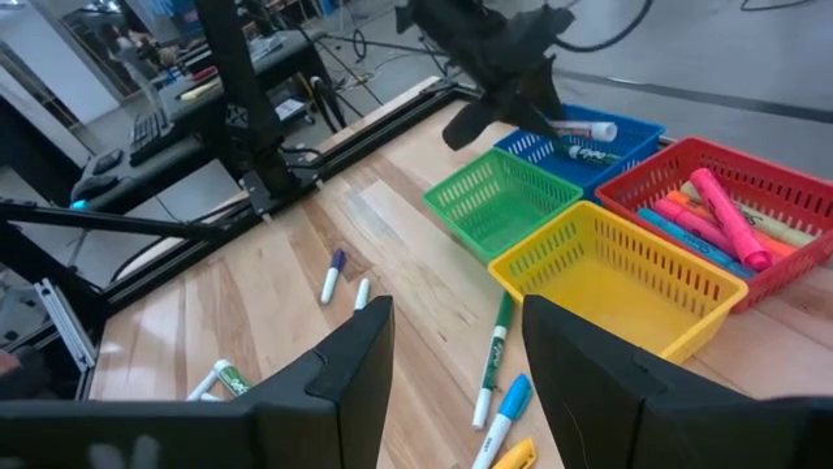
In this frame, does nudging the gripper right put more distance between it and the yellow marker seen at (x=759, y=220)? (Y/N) N
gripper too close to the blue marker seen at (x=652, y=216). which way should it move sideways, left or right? left
